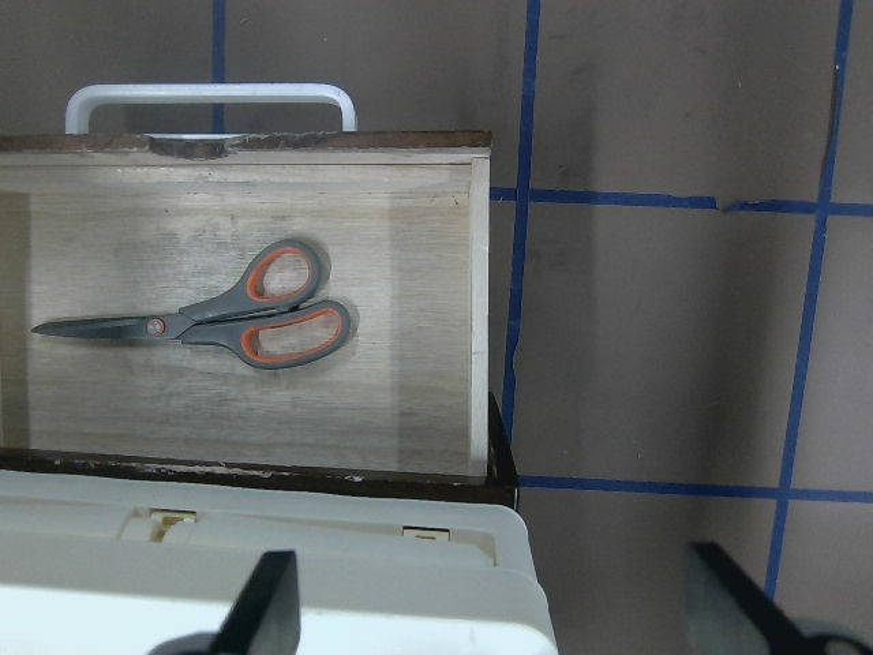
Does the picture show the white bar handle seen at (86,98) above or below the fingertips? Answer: above
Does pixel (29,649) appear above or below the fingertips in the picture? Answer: below
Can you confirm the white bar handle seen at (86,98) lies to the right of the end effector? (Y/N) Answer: N
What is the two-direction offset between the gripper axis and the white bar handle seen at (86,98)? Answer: left by 25.2 cm, up by 18.8 cm
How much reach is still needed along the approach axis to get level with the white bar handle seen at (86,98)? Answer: 28.4 cm
